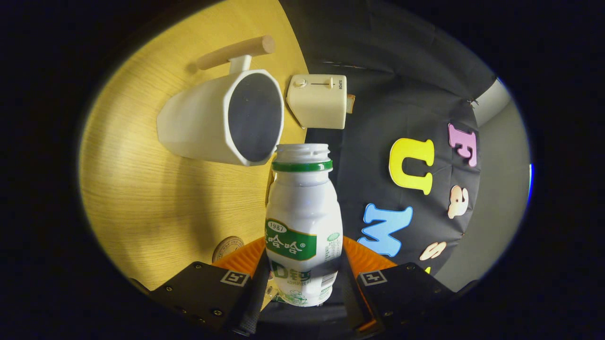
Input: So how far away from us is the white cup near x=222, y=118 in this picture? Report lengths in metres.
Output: 0.08 m
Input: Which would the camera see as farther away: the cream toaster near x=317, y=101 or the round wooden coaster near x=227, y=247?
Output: The cream toaster
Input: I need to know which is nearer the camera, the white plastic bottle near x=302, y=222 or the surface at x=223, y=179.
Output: The white plastic bottle near x=302, y=222
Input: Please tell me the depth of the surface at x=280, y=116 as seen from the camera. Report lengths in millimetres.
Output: 140 mm
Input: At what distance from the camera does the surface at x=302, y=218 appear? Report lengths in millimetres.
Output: 84 mm
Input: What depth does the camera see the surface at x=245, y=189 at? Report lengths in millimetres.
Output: 287 mm
